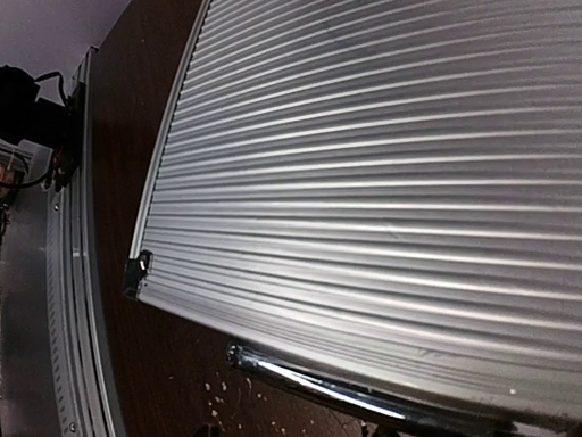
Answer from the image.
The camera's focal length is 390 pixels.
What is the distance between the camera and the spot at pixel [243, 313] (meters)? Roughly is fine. The spot at pixel [243, 313] sits about 0.10 m away.
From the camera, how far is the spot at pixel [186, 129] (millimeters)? About 140 mm from the camera.
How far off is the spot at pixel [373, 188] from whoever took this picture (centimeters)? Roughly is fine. Around 8 cm.
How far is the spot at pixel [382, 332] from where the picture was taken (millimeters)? It's 72 mm away.
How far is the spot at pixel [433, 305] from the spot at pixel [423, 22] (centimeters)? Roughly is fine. roughly 7 cm
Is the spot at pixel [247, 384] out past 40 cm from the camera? nope
